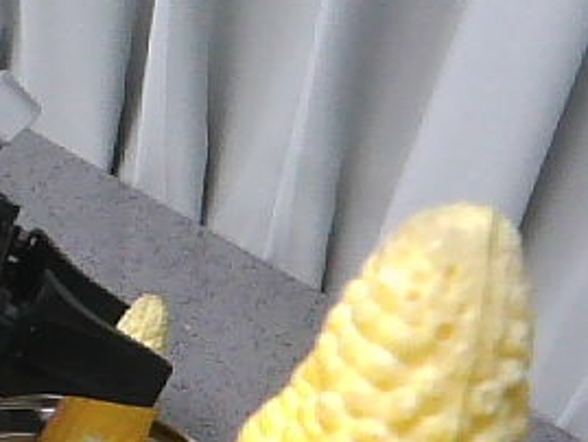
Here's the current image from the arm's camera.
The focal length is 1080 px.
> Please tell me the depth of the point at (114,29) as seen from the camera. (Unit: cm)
The point at (114,29) has a depth from the camera of 84.8 cm.
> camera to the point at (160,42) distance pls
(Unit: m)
The z-distance from the camera to the point at (160,42) is 0.803 m.
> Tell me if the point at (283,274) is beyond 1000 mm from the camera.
no
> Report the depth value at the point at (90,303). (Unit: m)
Relative to the camera, the point at (90,303) sits at a depth of 0.541 m.
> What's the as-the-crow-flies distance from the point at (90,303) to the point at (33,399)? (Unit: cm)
The distance separating the point at (90,303) and the point at (33,399) is roughly 5.6 cm.
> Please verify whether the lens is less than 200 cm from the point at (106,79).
yes
